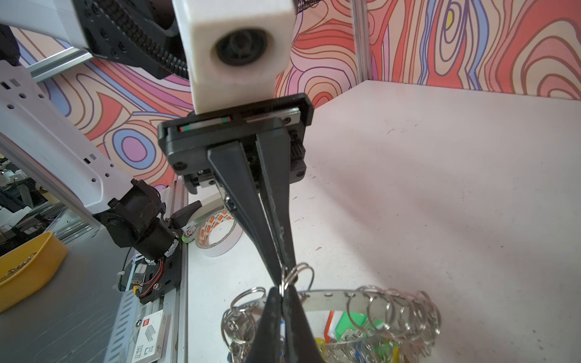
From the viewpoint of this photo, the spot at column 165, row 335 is 29.1 centimeters away.
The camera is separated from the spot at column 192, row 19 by 6.4 centimeters.
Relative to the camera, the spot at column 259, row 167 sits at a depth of 12.8 centimeters.
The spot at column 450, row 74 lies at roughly 52.6 centimeters from the camera.
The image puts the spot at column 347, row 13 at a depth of 65.7 centimeters.
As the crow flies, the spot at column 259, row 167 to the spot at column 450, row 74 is 65.4 centimeters.
